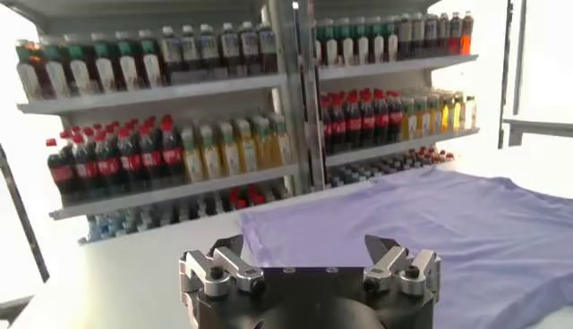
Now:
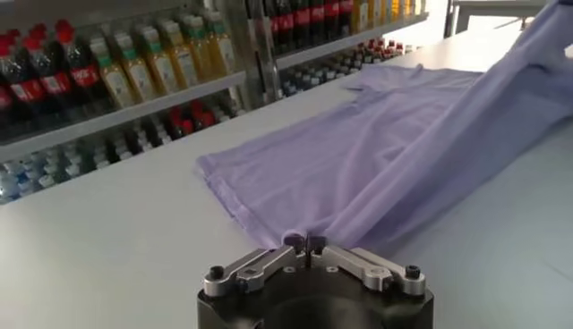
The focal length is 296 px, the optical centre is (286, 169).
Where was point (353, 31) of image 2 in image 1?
[401, 139]
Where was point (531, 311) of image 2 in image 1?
out of view
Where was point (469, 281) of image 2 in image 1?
out of view
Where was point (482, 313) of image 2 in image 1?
out of view
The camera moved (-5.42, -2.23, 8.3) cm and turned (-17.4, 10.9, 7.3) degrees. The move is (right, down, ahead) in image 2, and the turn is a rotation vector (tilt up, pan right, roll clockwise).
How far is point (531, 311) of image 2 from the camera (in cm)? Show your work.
Same point in image 1: out of view, so can't triangulate
Depth ≈ 22.0 cm
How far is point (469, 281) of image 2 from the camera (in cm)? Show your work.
Same point in image 1: out of view, so can't triangulate
Depth ≈ 24.7 cm
